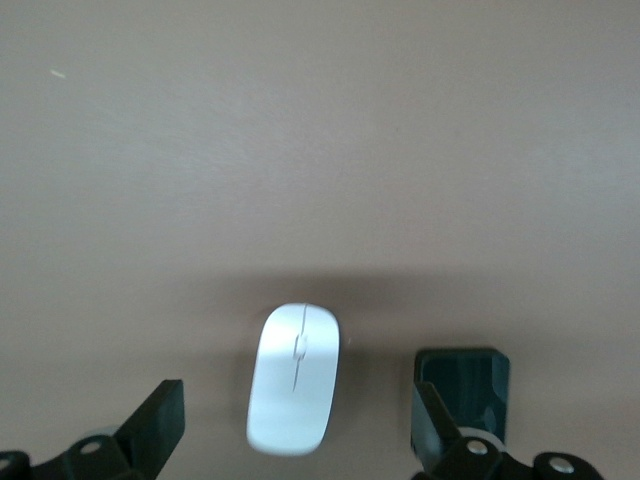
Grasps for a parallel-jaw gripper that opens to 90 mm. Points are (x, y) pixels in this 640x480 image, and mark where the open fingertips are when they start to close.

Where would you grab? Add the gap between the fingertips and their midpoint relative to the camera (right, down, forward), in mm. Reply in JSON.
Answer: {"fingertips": [[240, 369], [344, 381]], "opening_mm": 81, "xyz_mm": [-23, 101, 297]}

